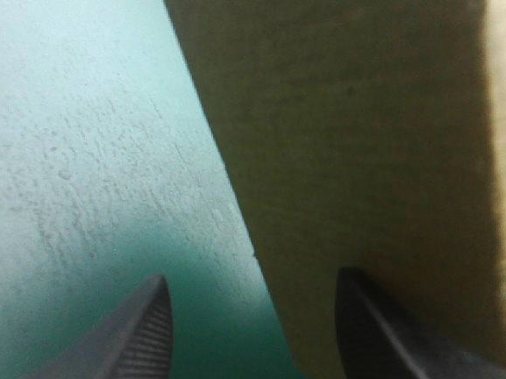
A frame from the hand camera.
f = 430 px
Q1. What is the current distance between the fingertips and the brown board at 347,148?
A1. Around 2 in

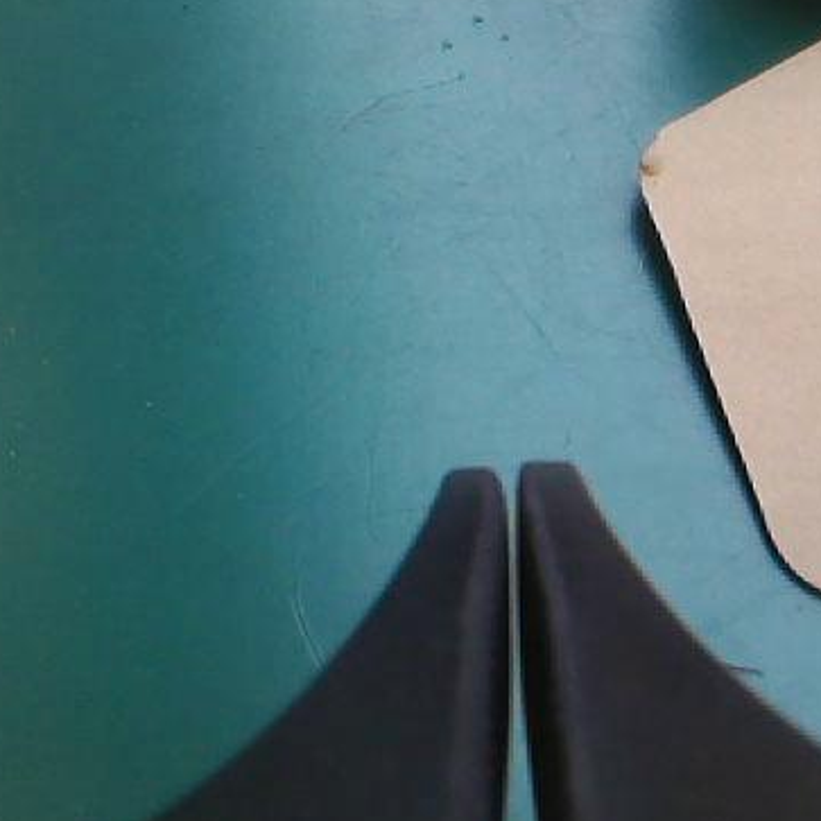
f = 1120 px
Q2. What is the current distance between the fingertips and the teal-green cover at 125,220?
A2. Around 8 in

